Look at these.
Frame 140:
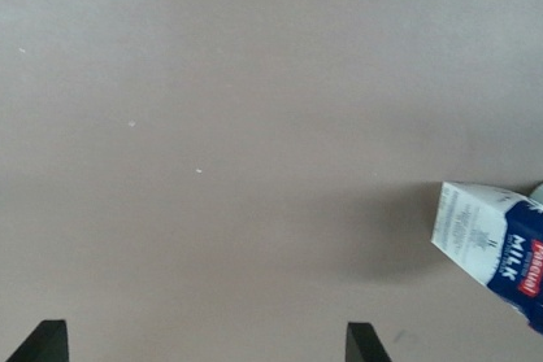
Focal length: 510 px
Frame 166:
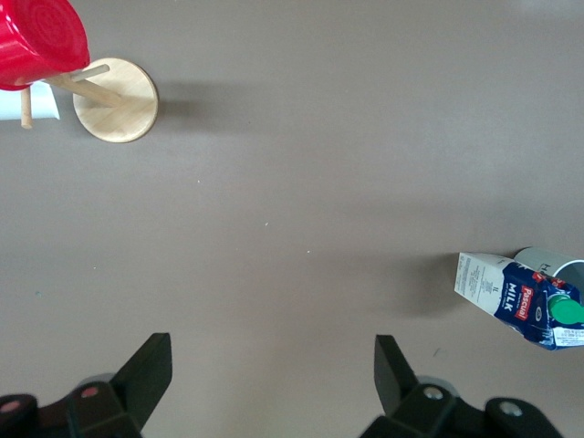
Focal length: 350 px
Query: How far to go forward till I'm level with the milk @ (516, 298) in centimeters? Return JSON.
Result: {"estimate_cm": 30.8}
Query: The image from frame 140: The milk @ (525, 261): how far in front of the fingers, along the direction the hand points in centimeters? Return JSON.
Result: {"estimate_cm": 24.1}
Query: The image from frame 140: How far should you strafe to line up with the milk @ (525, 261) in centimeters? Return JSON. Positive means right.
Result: {"right_cm": 24.4}
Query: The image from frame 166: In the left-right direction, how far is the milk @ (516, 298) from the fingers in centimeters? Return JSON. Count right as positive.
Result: {"right_cm": 31.0}
